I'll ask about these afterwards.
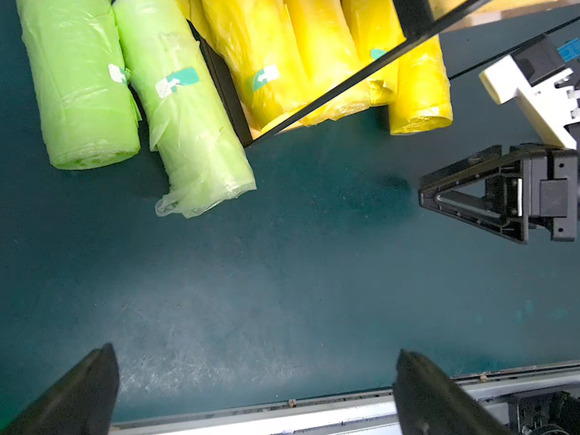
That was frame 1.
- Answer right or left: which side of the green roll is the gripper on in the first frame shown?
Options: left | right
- right
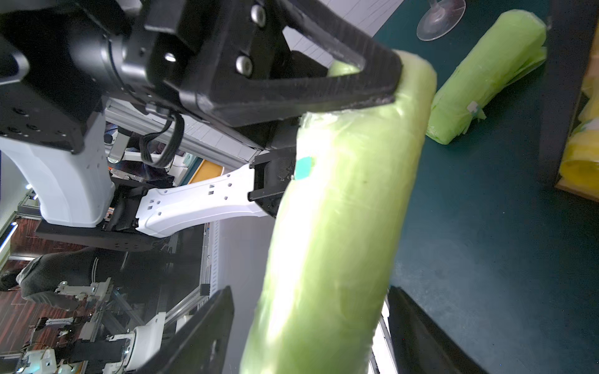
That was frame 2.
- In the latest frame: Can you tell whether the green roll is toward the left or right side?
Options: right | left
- right
